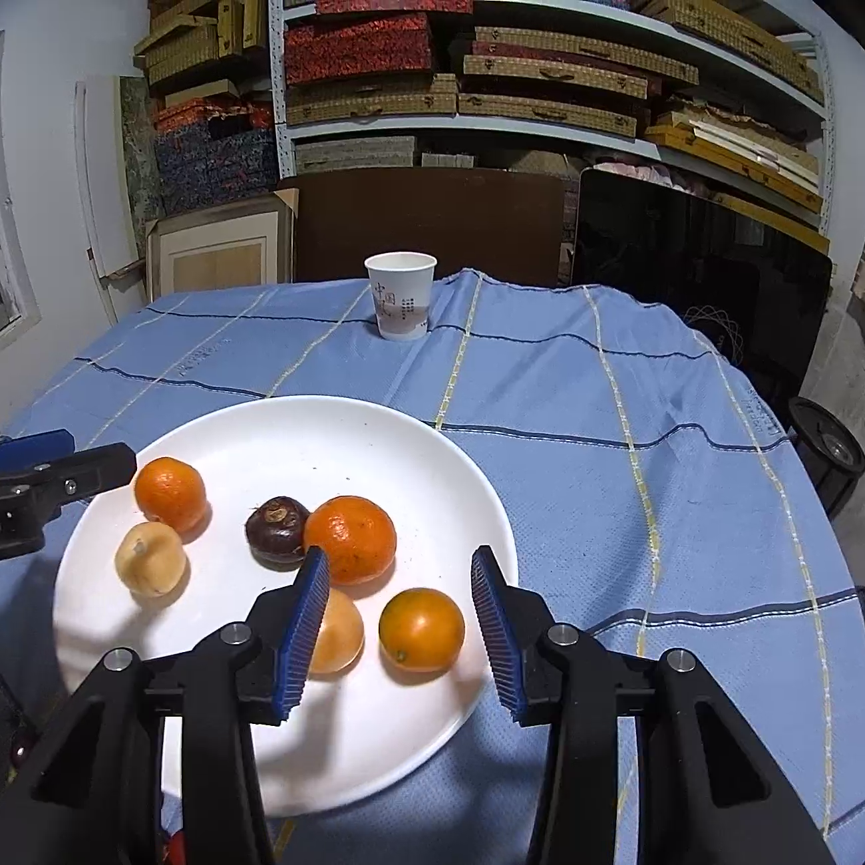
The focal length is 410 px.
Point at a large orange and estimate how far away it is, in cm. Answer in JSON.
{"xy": [352, 529], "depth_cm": 18.9}
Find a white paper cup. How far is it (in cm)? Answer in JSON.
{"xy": [400, 277], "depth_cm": 37.1}
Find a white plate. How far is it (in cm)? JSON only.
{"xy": [367, 728], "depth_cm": 14.7}
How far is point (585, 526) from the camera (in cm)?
23.6
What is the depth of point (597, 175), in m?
0.822
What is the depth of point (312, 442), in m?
0.278
